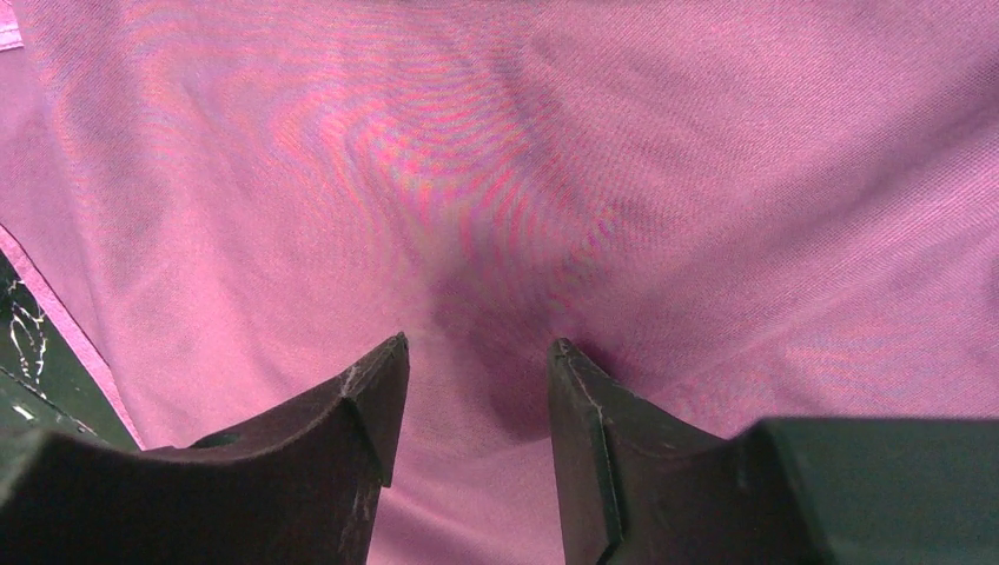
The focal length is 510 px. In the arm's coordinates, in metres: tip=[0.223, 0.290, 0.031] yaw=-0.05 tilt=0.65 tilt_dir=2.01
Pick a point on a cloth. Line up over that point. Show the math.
Cloth: pixel (667, 181)
Going straight down, the gripper lands at: (492, 327)
Gap right in the picture ~ 0.049 m
Gap up in the picture ~ 0.047 m
Picture right, in the arm's axes = (cos(yaw), sin(yaw)) = (cos(-0.05), sin(-0.05)) = (0.999, -0.050)
Picture up, in the arm's axes = (-sin(yaw), cos(yaw)) = (0.050, 0.999)
Move = gap right * picture right + gap up * picture up = 0.049 * (0.999, -0.050) + 0.047 * (0.050, 0.999) = (0.051, 0.045) m
Goal = tip + move = (0.223, 0.290) + (0.051, 0.045) = (0.274, 0.335) m
Distance to move = sqrt(0.051**2 + 0.045**2) = 0.068 m
Lined up already (within 0.02 m)? 0.068 >= 0.02, so no
